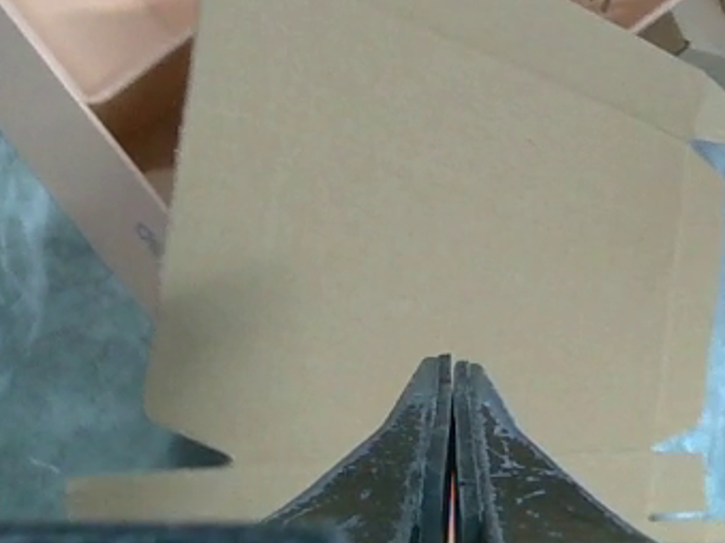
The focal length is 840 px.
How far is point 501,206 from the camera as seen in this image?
10.82 inches

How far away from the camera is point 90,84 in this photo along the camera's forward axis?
285 millimetres

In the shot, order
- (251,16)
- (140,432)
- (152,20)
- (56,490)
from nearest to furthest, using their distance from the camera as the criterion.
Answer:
1. (251,16)
2. (56,490)
3. (140,432)
4. (152,20)

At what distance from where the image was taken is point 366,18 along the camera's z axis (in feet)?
0.79

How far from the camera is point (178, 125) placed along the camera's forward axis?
0.31 m

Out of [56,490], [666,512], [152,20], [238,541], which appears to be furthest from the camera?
[666,512]

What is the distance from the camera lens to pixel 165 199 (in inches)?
12.09

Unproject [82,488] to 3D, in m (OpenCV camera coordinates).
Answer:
(-0.063, 0.050, 0.199)

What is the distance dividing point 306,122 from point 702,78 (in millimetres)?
194

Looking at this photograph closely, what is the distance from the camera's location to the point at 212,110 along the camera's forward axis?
0.21m

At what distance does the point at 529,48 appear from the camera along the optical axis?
27.9cm

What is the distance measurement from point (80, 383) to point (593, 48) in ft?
0.68

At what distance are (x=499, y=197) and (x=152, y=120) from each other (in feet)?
0.40

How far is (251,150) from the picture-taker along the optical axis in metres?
0.22

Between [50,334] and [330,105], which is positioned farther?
[50,334]

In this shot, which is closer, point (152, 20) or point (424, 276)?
point (424, 276)

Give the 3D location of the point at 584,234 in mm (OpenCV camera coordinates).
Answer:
(82, -14, 301)

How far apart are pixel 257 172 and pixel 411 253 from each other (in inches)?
2.21

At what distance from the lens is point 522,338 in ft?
0.93

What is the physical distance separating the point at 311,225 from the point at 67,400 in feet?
0.30

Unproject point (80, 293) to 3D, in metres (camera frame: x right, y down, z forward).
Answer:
(-0.088, 0.007, 0.275)

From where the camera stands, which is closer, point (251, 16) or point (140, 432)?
point (251, 16)

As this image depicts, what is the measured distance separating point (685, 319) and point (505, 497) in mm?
283
